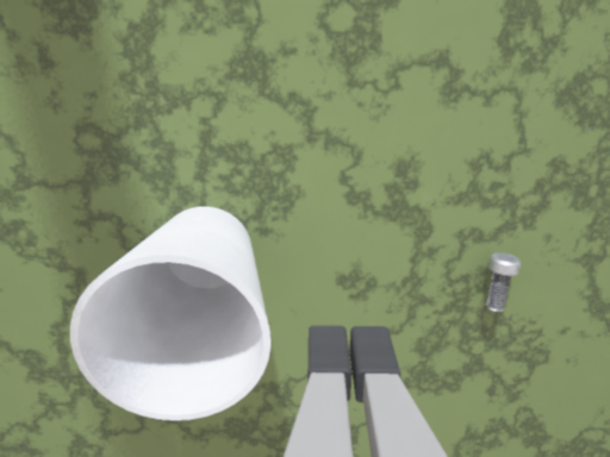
From the wrist camera, does the bolt show up left or right of the gripper? Answer: Right.
What lateral and vertical jog brings the TCP onto the line toward the spot at (x=509, y=177)? Answer: 113 millimeters to the right, 3 millimeters up.
the spot at (x=543, y=239) less than 100 millimeters from the end effector fingertips
Yes or no? Answer: No.
Looking through the gripper camera, what's the vertical distance between the gripper's aim line and the spot at (x=138, y=161)? Answer: 17 millimeters up.
How far ahead along the tool axis is the cup from the TCP? Answer: 110 millimeters.
